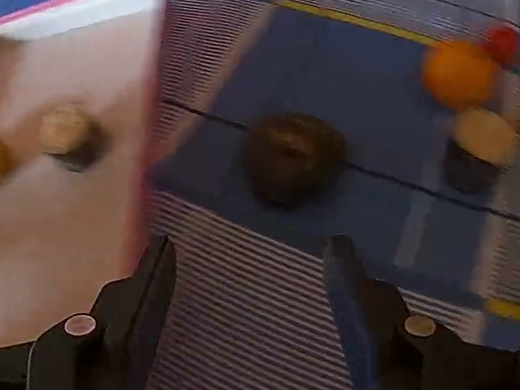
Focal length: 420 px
If this photo were mirrored left-to-right, would the dark fruit located at column 293, row 159 then appear to the left of the red fruit located at column 501, row 43?
No
Should a rope on the red fruit located at column 501, row 43 be pulled leftwards to centre it in the frame?
Yes
For the tray located at column 20, row 237 to come early in a sideways sweep across the picture, which side should the sweep start on, left or right?
Left
